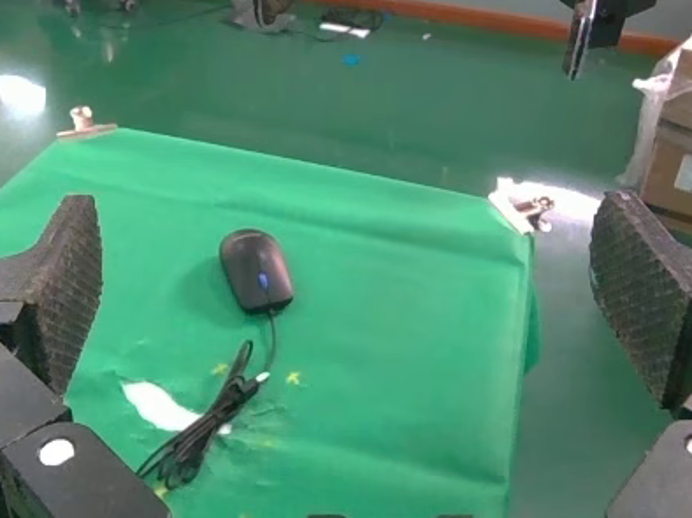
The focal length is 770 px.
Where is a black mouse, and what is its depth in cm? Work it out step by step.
Location: (259, 269)
Endpoints: (228, 283), (285, 260)
Span in the image = √((285 − 228)² + (283 − 260)²) = 61 px
Real span ≈ 5.8 cm
Depth = focal length × real span ÷ span in the image = 770 × 5.8 ÷ 61 = 73.2 cm
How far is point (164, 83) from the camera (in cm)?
265.1
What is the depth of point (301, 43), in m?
2.966
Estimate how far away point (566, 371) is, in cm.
153.7
